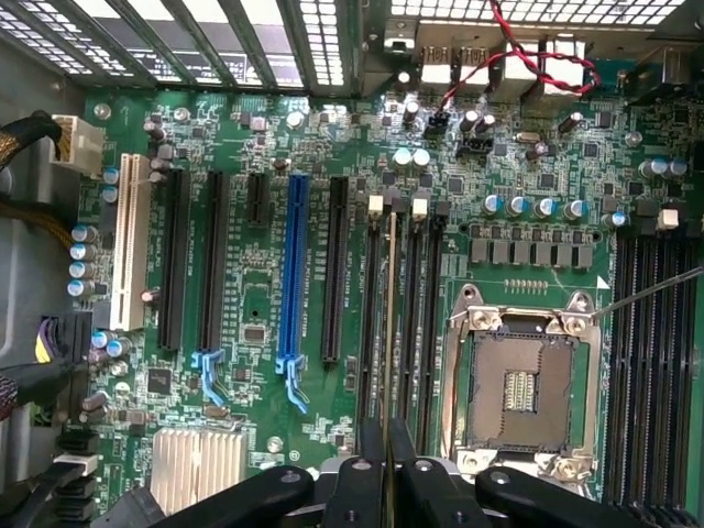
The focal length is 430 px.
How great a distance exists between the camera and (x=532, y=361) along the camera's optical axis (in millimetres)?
215

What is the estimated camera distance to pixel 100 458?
0.221 metres

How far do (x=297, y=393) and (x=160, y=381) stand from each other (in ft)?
0.234

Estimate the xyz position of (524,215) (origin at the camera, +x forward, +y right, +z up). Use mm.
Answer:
(218, 87, 27)

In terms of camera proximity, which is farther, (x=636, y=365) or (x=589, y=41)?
(x=636, y=365)

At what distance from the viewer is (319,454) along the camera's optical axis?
0.720 ft

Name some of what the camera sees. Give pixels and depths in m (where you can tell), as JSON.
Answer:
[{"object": "ram", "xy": [387, 331]}, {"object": "bare CPU socket", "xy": [517, 389], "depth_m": 0.216}]

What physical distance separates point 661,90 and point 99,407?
0.314 m

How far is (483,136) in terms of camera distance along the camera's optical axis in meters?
0.219

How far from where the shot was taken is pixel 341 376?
8.64 inches

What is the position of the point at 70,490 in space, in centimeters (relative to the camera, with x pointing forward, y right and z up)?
(21.4, -14.0, -11.0)

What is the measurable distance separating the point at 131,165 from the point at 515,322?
0.204 m

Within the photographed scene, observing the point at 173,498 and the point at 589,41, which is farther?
the point at 173,498

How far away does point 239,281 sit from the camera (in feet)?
0.727

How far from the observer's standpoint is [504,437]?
0.215 m

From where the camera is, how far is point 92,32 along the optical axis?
6.80 inches
